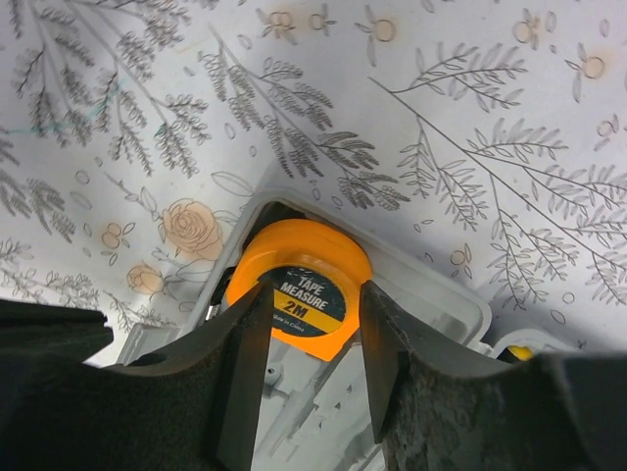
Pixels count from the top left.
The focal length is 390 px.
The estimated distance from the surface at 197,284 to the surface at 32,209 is 9 centimetres.
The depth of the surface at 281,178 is 18 centimetres.
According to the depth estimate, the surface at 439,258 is 19 centimetres from the camera.
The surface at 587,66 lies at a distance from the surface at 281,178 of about 14 centimetres.
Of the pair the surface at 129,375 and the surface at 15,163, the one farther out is the surface at 15,163.
